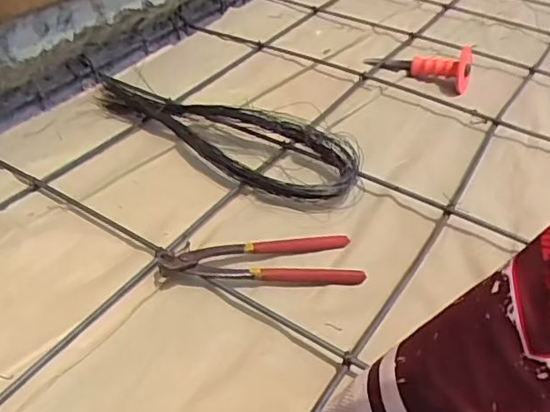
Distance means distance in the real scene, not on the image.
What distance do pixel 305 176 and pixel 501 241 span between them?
0.27m

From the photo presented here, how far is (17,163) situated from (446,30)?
34.50 inches

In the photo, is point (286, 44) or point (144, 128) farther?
point (286, 44)

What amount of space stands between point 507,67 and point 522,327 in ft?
2.98

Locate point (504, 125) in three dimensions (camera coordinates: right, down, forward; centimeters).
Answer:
(35.8, -12.5, 87.3)

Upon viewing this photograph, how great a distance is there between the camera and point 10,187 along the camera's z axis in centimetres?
69.7

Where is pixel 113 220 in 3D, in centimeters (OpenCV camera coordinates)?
(-19.2, 1.7, 65.8)

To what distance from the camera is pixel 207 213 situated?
671 millimetres

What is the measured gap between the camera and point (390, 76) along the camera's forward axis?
0.98 m

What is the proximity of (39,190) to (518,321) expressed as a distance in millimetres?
601

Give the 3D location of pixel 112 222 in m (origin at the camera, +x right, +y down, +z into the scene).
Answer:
(-0.189, 0.020, 0.644)

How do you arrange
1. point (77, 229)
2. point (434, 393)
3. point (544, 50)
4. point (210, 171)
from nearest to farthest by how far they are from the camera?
point (434, 393) → point (77, 229) → point (210, 171) → point (544, 50)

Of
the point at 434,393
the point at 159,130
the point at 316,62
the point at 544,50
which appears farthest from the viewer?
the point at 544,50

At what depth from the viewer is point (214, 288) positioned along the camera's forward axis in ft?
1.91

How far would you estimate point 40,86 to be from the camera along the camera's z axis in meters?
0.84

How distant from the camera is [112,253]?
2.067 ft

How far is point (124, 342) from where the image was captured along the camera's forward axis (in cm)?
51.8

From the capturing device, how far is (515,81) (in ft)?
3.38

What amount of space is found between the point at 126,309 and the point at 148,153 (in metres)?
0.28

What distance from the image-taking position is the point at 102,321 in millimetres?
543

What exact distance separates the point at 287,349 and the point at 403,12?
36.05 inches

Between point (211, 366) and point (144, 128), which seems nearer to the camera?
point (211, 366)

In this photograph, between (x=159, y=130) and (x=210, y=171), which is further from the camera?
(x=159, y=130)
